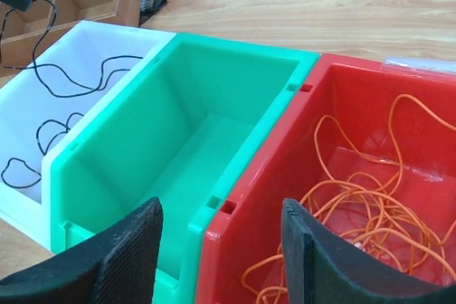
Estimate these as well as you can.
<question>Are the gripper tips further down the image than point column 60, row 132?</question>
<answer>Yes.</answer>
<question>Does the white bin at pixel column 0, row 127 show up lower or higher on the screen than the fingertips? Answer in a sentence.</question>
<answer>The white bin at pixel column 0, row 127 is higher in the picture.</answer>
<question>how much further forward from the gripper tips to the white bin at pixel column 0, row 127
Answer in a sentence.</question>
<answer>The forward distance from the fingertips along the gripper's pointing direction to the white bin at pixel column 0, row 127 is 14.5 centimeters.</answer>
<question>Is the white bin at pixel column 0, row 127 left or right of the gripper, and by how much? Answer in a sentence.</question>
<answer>For the fingers to line up with the white bin at pixel column 0, row 127, the hand should shift 19.1 centimeters to the left.</answer>
